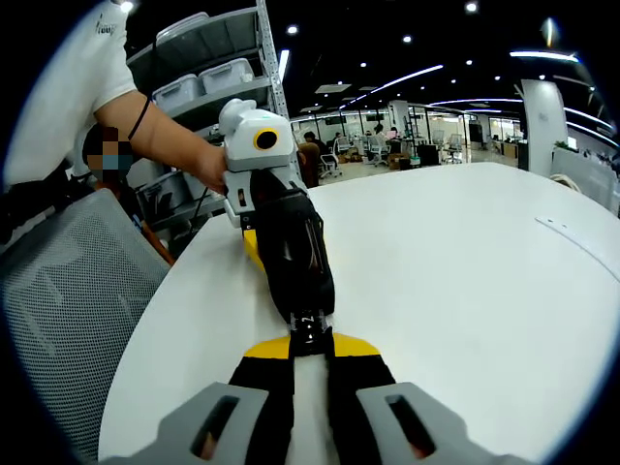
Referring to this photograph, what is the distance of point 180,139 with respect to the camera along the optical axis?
0.797ft

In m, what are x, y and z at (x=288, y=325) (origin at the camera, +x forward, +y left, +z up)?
(0.146, 0.019, -0.065)

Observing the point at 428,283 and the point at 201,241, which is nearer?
the point at 428,283

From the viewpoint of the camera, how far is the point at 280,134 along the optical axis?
0.192 metres

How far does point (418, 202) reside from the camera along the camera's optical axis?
0.314m

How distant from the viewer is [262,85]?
2.385 ft

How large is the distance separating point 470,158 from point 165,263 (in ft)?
18.925

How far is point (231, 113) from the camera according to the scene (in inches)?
7.12

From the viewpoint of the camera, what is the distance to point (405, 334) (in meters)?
0.115

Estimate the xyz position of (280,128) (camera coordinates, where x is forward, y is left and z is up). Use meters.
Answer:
(0.188, 0.034, 0.116)

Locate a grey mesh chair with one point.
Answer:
(69,281)

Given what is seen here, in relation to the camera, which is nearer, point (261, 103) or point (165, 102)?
point (165, 102)

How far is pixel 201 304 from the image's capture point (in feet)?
0.598

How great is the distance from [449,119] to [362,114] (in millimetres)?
2714

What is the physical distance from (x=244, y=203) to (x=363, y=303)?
0.151 meters

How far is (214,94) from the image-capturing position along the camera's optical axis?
27.28 inches

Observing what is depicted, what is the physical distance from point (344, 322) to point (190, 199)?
1.362 m
